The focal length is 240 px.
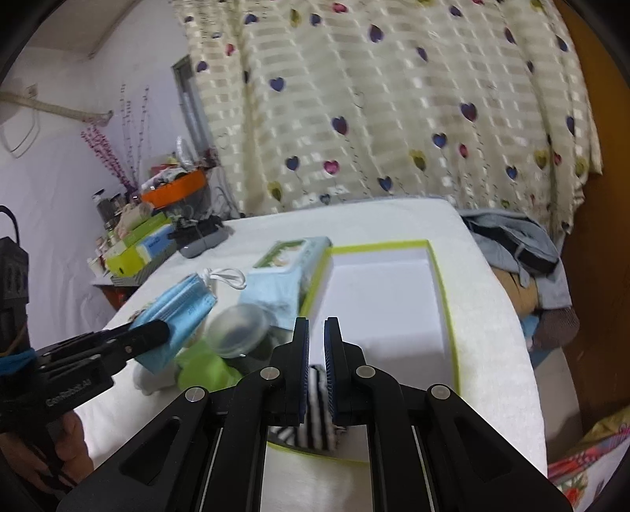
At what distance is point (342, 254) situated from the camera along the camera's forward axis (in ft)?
1.182

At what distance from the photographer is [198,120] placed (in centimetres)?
83.8

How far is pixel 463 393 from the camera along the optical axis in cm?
16.0

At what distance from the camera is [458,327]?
22.1cm

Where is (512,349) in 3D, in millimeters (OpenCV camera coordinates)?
(200, 85, 170)

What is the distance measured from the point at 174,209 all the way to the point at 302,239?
75.6cm

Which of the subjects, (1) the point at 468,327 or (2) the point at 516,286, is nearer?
(1) the point at 468,327

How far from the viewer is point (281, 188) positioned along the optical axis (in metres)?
0.766

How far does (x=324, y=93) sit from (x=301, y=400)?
0.784m

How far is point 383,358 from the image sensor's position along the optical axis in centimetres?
22.1

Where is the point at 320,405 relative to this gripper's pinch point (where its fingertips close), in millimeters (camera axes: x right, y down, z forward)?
(5, 78, 44)

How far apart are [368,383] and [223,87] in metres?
0.843

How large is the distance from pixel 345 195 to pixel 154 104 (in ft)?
3.183

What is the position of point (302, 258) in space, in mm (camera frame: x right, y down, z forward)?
(-13, -7, 303)

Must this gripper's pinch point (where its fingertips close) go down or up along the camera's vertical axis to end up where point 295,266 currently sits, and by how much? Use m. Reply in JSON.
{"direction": "up", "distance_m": 0.033}

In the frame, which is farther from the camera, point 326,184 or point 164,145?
point 164,145

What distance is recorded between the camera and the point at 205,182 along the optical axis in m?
0.915

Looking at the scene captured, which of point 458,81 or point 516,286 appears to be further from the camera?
point 458,81

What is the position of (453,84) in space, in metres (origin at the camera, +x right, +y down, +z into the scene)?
(0.429, -0.550, 0.495)

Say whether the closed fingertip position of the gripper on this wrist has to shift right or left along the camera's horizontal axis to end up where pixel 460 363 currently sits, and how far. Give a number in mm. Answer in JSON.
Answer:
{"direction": "right", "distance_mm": 139}

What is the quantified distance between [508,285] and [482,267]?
0.296 meters

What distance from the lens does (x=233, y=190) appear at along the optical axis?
29.16 inches

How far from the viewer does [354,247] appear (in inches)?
13.97

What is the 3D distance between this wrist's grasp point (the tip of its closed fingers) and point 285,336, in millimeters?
147

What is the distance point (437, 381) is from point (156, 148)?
1.265 m

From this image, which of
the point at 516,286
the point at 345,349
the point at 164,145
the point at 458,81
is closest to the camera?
the point at 345,349

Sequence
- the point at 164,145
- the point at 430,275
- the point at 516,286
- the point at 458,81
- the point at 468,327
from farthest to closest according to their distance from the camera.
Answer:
1. the point at 164,145
2. the point at 458,81
3. the point at 516,286
4. the point at 430,275
5. the point at 468,327
